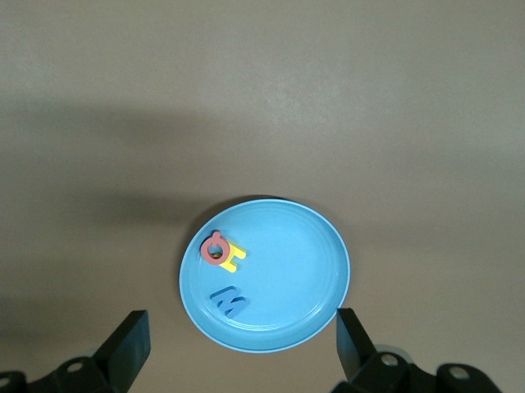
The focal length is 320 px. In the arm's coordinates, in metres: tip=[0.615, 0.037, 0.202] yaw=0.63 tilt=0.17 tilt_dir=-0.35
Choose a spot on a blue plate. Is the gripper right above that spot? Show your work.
Blue plate: at (304, 270)
Spot straight below the gripper: (236, 208)
Gap right in the picture ≈ 0.081 m
Gap up in the picture ≈ -0.086 m
Picture right, in the arm's axes = (cos(yaw), sin(yaw)) = (cos(0.63), sin(0.63)) = (0.808, 0.589)
Picture up, in the arm's axes = (-sin(yaw), cos(yaw)) = (-0.589, 0.808)
Move = gap right × picture right + gap up × picture up = 0.081 × (0.808, 0.589) + (-0.086) × (-0.589, 0.808) = (0.116, -0.022) m
New position = tip + move = (0.615, 0.037) + (0.116, -0.022) = (0.731, 0.015) m
Length of the move = √(0.116² + (-0.022)²) = 0.118 m
Lined up (within 0.02 m)? 0.118 ≥ 0.02, so no
